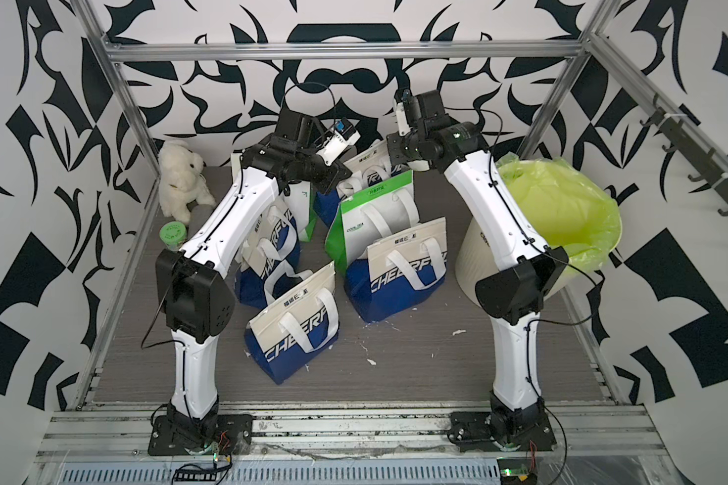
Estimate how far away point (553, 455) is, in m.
0.724
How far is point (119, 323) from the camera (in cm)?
93.0
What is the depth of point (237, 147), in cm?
122.1
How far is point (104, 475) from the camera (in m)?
0.710
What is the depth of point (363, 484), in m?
0.701
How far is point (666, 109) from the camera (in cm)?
71.4
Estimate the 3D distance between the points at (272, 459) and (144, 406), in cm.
30.2
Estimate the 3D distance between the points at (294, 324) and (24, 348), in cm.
51.3
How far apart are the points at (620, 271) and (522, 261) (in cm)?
51.6
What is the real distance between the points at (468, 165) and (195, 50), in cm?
75.6
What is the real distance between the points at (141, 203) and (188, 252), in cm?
78.0
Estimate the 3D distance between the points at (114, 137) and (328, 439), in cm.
93.2
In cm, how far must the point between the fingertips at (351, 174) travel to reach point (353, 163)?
2.9
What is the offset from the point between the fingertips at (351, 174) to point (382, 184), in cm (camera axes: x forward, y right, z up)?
0.7, 7.2, -2.2
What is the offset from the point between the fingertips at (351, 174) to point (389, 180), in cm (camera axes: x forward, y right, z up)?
1.5, 8.8, -1.2
